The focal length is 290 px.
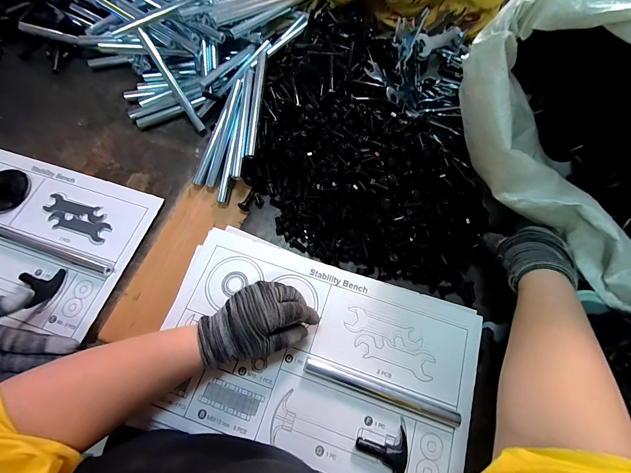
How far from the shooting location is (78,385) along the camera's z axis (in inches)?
10.38

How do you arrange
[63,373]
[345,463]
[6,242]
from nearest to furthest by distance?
[63,373]
[345,463]
[6,242]

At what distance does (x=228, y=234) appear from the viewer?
1.304 feet

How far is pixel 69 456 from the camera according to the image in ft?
0.791

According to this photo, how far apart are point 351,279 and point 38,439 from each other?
32.3 centimetres

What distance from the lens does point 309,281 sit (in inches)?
14.85

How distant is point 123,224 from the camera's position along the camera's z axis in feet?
1.387

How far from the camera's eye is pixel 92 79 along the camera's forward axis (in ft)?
1.816

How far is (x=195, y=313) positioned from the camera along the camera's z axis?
1.173 feet

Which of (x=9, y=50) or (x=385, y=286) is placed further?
(x=9, y=50)

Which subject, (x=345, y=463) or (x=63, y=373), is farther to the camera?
(x=345, y=463)

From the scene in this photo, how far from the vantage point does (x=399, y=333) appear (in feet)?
1.161

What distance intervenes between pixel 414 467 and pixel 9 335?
0.460 meters

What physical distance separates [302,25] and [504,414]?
0.586 meters

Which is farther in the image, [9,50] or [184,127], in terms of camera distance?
[9,50]

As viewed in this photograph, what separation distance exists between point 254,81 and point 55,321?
0.432 meters

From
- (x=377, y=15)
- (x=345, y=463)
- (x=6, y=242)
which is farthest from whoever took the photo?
(x=377, y=15)

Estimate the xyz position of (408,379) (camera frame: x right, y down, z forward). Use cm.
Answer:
(10.8, 16.5, 33.5)

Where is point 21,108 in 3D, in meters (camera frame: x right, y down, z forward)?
(-0.517, -0.226, 0.512)

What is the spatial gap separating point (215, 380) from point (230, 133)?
34.8 cm

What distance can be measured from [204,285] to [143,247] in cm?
12.1

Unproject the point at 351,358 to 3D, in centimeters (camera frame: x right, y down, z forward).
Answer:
(4.3, 14.5, 34.4)

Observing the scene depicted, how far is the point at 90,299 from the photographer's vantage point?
0.387 m
